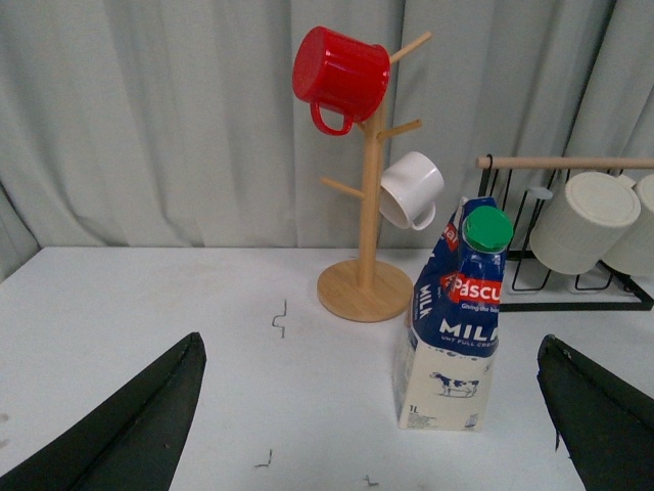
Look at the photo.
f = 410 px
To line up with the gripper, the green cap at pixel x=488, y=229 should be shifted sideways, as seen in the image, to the left.
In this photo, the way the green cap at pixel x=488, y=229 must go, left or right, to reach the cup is left.
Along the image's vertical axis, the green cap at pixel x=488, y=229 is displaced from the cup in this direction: down.
